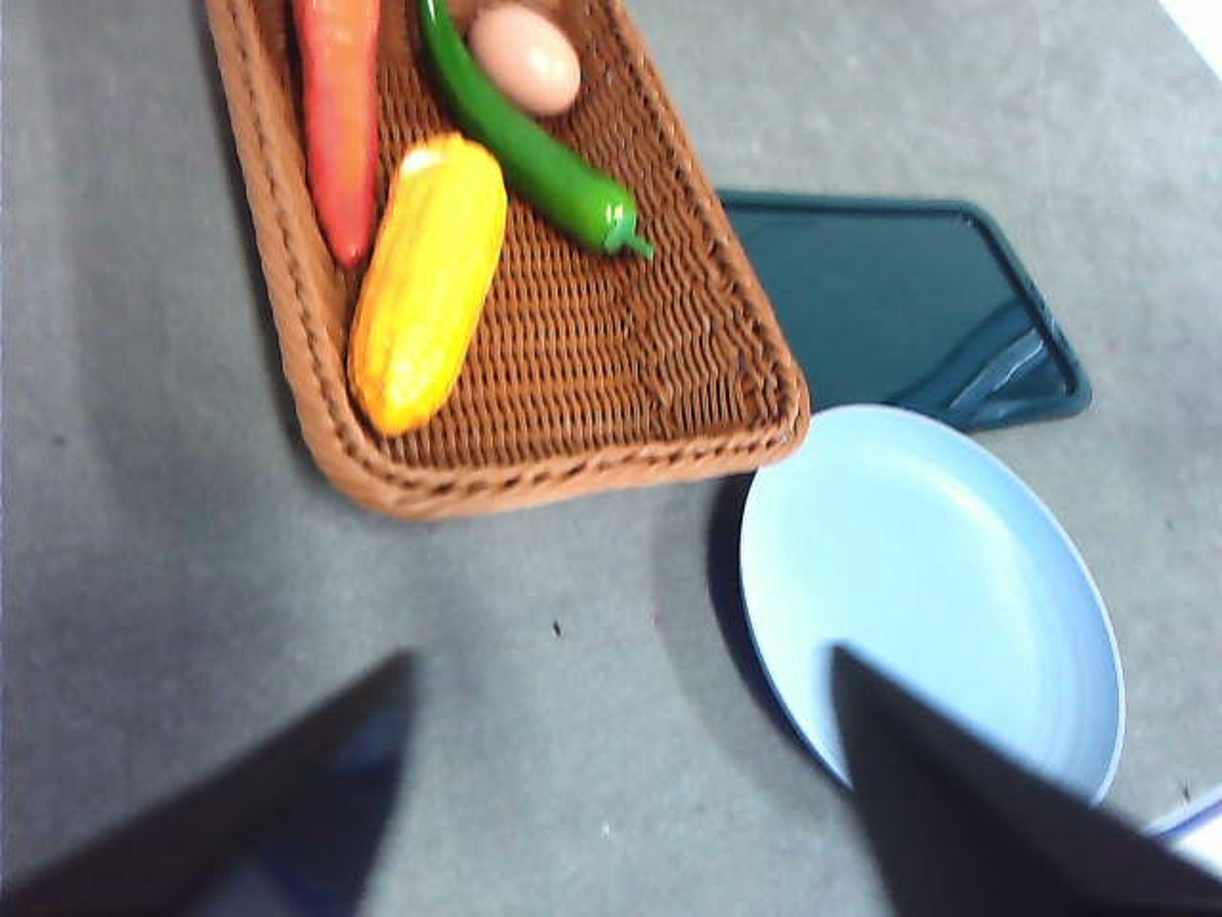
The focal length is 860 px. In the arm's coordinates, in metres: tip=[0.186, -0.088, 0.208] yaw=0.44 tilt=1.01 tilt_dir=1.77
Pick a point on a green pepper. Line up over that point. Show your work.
Green pepper: pixel (529, 151)
Going straight down, the gripper lands at: (412, 892)
Error right in the image ≈ 0.004 m
Error up in the image ≈ 0.299 m
Image right, in the arm's axes = (cos(yaw), sin(yaw)) = (cos(0.44), sin(0.44)) = (0.905, 0.426)
Image up, in the arm's axes = (-sin(yaw), cos(yaw)) = (-0.426, 0.905)
Move = error right × image right + error up × image up = 0.004 × (0.905, 0.426) + 0.299 × (-0.426, 0.905) = (-0.124, 0.272) m
New position = tip + move = (0.186, -0.088) + (-0.124, 0.272) = (0.062, 0.184) m
Length of the move = √((-0.124)² + 0.272²) = 0.299 m
Already lined up (within 0.02 m)? 0.299 ≥ 0.02, so no
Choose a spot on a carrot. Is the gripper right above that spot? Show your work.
Carrot: pixel (340, 115)
Going straight down, the gripper lands at: (412, 892)
Error right in the image ≈ -0.076 m
Error up in the image ≈ 0.269 m
Image right, in the arm's axes = (cos(yaw), sin(yaw)) = (cos(0.44), sin(0.44)) = (0.905, 0.426)
Image up, in the arm's axes = (-sin(yaw), cos(yaw)) = (-0.426, 0.905)
Move = error right × image right + error up × image up = -0.076 × (0.905, 0.426) + 0.269 × (-0.426, 0.905) = (-0.183, 0.211) m
New position = tip + move = (0.186, -0.088) + (-0.183, 0.211) = (0.003, 0.123) m
Length of the move = √((-0.183)² + 0.211²) = 0.279 m
Lined up (within 0.02 m)? 0.279 ≥ 0.02, so no
